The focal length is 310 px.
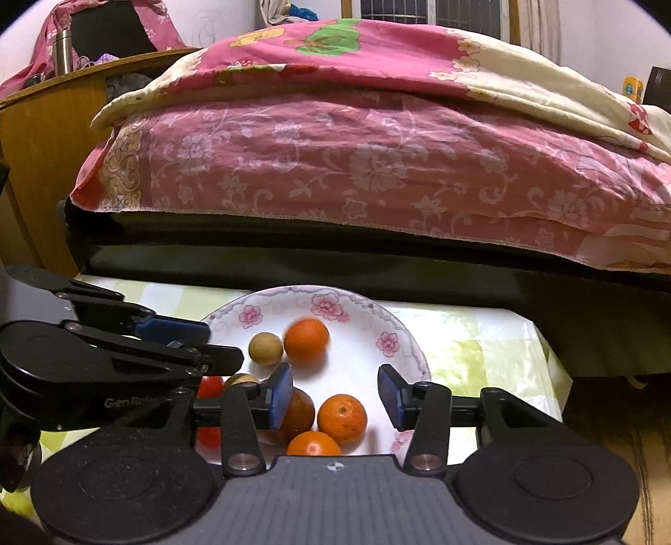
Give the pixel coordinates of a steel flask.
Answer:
(63, 53)

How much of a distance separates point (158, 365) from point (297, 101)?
228 mm

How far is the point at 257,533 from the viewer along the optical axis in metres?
0.037

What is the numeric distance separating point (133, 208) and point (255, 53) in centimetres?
22.6

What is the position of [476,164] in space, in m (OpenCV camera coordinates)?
(0.105, -0.098, 0.202)

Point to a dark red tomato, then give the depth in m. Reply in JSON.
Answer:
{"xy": [300, 413], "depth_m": 0.165}

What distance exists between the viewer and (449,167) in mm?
208

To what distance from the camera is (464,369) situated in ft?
0.705

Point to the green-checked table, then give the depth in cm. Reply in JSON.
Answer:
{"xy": [482, 348], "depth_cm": 22.5}

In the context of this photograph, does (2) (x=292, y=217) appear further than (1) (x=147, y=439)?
Yes

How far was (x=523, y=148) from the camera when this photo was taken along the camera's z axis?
0.186 meters

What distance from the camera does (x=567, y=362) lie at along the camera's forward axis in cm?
27.2

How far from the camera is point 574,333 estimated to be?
25.0 centimetres

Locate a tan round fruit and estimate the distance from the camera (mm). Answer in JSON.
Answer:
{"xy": [265, 349], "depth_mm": 215}

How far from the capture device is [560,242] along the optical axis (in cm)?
20.9

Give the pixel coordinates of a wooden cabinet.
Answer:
(38,147)

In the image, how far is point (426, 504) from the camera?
0.044m

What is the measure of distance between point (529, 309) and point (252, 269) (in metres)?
0.261

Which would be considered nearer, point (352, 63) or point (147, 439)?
point (147, 439)

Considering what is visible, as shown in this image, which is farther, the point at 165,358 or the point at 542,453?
the point at 165,358

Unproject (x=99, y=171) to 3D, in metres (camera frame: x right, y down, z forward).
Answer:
(-0.275, -0.144, 0.262)

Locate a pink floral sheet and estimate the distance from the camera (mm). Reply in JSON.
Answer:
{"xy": [378, 168], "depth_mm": 219}

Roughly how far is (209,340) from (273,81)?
22.7cm
